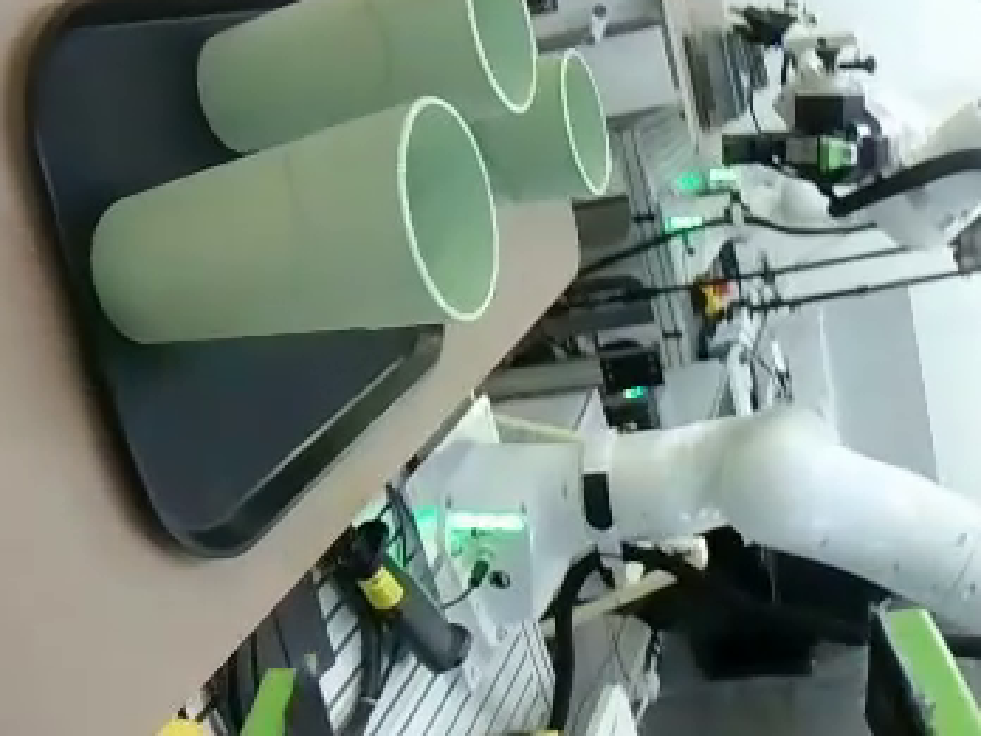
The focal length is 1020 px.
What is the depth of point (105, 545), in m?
0.370
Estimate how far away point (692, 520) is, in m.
0.957
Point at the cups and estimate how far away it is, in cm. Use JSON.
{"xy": [297, 249], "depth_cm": 35.5}
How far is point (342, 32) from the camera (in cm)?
44.6
